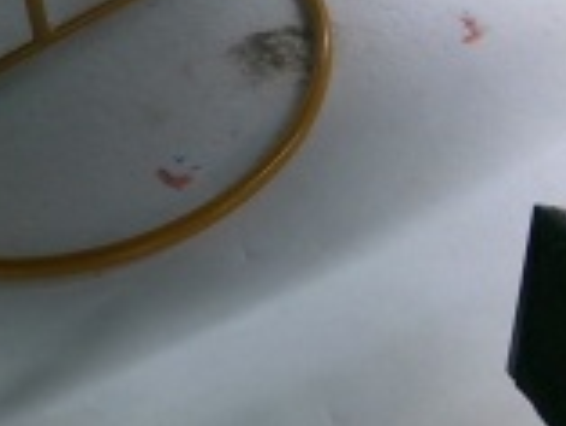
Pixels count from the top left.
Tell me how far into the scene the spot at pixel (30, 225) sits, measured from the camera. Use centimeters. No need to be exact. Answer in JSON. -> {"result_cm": 19}
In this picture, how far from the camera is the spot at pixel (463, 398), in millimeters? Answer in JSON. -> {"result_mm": 171}
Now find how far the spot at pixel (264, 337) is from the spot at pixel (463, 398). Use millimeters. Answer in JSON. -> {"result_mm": 43}
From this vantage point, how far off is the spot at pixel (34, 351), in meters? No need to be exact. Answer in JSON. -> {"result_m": 0.17}
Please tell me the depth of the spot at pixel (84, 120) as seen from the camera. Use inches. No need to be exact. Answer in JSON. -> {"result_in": 8}
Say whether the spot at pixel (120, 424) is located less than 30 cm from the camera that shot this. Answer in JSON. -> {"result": true}
